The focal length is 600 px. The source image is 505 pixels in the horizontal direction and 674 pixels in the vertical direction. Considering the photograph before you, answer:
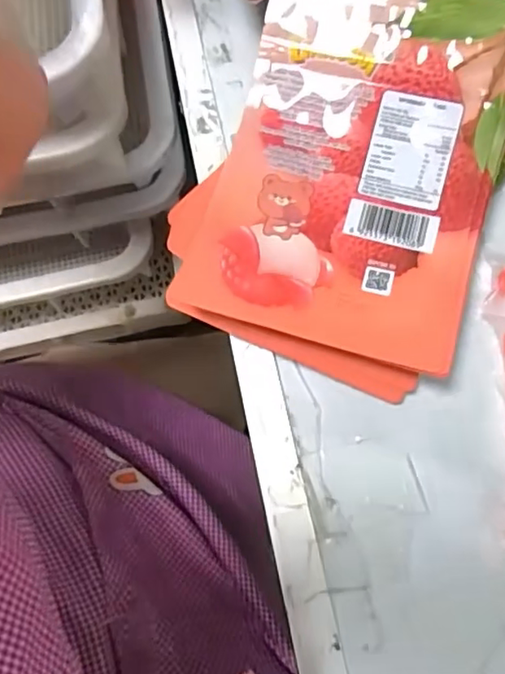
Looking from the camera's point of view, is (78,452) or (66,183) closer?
(78,452)

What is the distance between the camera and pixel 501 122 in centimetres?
35.1

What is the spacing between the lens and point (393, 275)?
35.0cm

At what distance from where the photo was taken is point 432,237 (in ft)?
1.172

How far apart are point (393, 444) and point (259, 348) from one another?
0.099 metres

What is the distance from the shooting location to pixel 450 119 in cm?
36.2

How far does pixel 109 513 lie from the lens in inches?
15.16

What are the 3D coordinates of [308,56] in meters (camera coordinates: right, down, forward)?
(0.036, -0.180, 0.376)

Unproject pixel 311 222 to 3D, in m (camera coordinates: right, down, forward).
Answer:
(0.037, -0.071, 0.365)

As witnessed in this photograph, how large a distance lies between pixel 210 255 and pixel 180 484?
170 mm

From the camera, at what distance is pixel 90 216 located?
1.806 feet

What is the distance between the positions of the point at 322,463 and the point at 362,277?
0.366ft

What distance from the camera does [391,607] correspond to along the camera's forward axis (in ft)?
1.051

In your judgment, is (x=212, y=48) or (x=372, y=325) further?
(x=212, y=48)

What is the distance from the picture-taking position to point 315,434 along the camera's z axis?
0.354 meters

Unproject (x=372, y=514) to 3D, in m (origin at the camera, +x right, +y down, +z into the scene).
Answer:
(0.068, 0.099, 0.337)

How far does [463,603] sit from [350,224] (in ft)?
0.724

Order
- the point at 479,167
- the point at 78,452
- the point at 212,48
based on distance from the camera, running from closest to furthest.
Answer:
1. the point at 479,167
2. the point at 78,452
3. the point at 212,48

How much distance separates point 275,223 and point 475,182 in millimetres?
125

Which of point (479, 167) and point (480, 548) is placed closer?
point (480, 548)

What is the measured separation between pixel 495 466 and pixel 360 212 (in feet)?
0.553

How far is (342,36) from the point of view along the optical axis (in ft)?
1.211

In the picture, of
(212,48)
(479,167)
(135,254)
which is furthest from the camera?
(135,254)
